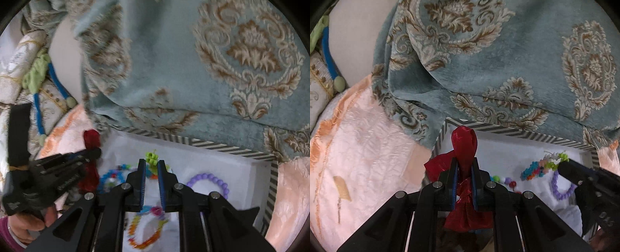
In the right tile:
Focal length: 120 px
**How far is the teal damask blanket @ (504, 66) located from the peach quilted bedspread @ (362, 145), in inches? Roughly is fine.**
Approximately 11 inches.

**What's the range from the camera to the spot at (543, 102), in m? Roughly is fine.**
It's roughly 0.18 metres from the lens.

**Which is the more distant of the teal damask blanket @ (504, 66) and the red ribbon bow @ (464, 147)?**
It's the teal damask blanket.

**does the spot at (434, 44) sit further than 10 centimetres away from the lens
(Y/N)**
Y

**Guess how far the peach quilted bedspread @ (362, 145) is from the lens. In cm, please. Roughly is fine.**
It's about 16 centimetres away.

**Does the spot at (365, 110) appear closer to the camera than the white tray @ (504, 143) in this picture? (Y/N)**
N

